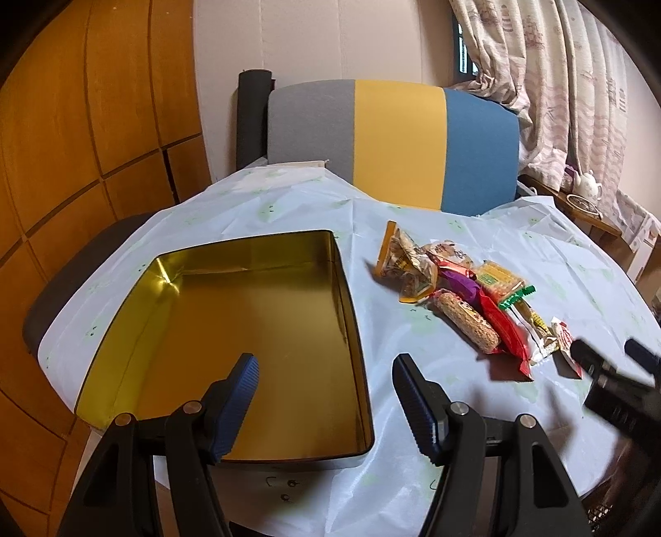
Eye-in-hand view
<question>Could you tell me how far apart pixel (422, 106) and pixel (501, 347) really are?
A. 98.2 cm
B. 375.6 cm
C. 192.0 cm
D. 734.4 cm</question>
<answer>A</answer>
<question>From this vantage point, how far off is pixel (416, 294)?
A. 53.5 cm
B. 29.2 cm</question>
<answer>B</answer>
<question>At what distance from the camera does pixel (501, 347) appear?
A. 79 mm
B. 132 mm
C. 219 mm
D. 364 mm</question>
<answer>C</answer>
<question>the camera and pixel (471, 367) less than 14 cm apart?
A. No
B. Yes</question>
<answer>A</answer>
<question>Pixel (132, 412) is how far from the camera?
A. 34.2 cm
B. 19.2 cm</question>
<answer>B</answer>
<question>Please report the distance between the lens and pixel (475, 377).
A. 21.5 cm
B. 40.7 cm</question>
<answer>A</answer>
